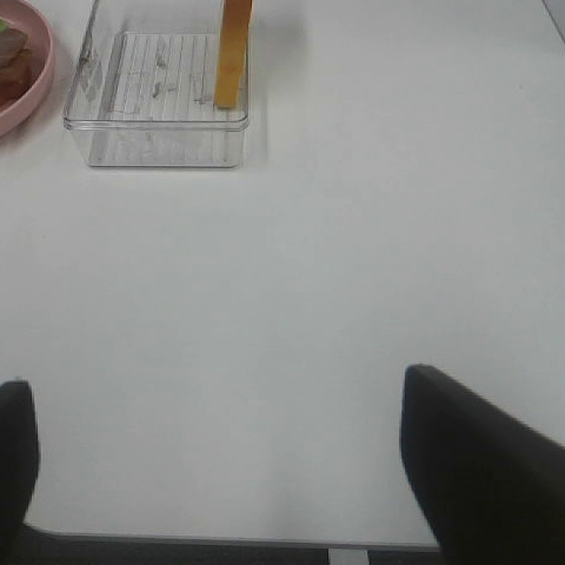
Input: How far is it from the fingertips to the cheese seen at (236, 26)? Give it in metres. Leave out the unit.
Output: 0.361
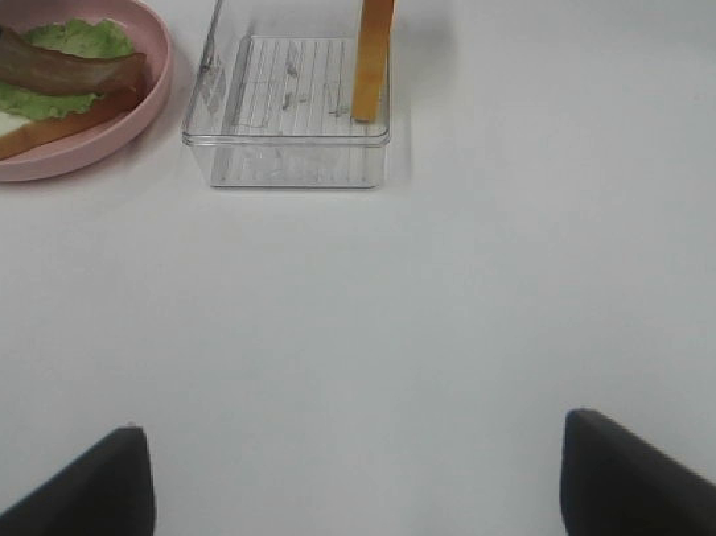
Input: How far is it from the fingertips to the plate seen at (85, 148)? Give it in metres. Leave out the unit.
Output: 0.388
